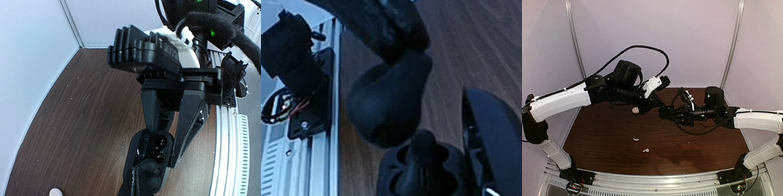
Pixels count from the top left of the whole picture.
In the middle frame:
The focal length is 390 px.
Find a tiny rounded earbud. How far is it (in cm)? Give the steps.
Position in the image: (388, 100)
Edge pixels: (375, 145), (393, 63)
Size in pixels = √((393 − 375)² + (145 − 63)²) = 84 px
Physical size ≈ 1.5 cm
Distance = focal length × physical size / size in pixels = 390 × 1.5 / 84 = 7.0 cm
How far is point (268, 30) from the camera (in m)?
0.495
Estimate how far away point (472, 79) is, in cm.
49.0
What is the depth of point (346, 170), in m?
0.450
